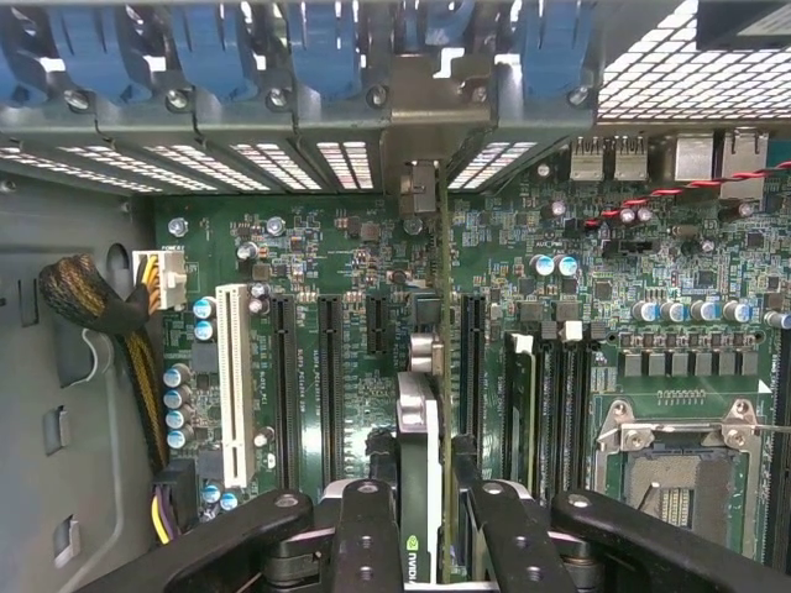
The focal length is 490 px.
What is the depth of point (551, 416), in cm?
21.6
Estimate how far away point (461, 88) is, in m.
0.097
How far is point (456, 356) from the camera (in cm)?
21.2
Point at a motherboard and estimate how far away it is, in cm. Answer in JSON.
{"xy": [619, 318], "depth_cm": 21.3}
